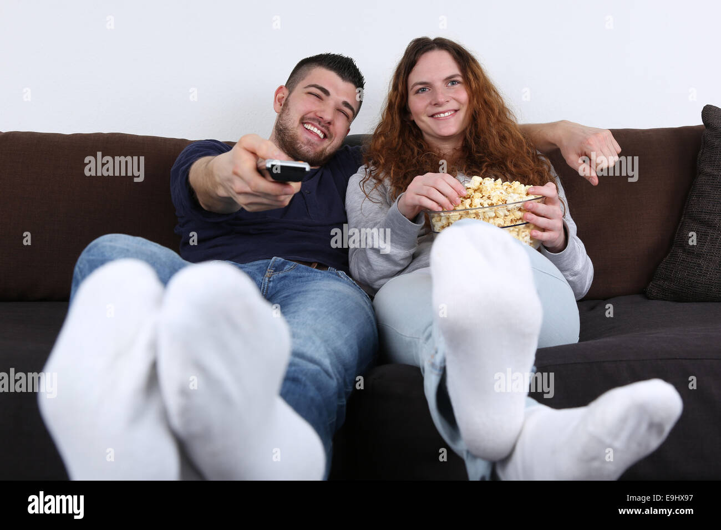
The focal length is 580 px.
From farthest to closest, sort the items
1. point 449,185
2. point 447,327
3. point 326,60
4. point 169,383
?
1. point 326,60
2. point 449,185
3. point 447,327
4. point 169,383

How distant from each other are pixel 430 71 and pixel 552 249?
58 cm

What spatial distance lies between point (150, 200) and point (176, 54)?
64cm

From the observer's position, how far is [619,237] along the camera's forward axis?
1.55m

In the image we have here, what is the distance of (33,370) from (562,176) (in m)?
1.32

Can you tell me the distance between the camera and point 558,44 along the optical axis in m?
1.94

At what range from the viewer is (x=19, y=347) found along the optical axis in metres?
1.02

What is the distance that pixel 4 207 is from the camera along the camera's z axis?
1.47 m

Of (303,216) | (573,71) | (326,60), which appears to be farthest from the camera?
(573,71)

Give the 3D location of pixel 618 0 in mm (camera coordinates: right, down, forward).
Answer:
(858, -882, 1941)

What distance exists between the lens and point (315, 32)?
75.2 inches

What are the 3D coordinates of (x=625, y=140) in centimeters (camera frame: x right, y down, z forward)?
(73, -34, 161)

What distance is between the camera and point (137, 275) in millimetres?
572

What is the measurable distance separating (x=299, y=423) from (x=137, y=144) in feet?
3.83

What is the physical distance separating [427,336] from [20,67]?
1718 millimetres

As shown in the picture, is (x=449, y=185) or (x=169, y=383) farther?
(x=449, y=185)

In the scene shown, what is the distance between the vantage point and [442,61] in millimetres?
1496

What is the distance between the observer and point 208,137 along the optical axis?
1912 mm

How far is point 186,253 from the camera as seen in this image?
52.5 inches

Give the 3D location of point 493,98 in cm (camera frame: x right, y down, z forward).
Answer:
(35, -43, 152)

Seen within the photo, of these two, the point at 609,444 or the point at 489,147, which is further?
the point at 489,147

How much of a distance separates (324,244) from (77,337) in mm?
839

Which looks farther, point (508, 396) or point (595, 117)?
point (595, 117)
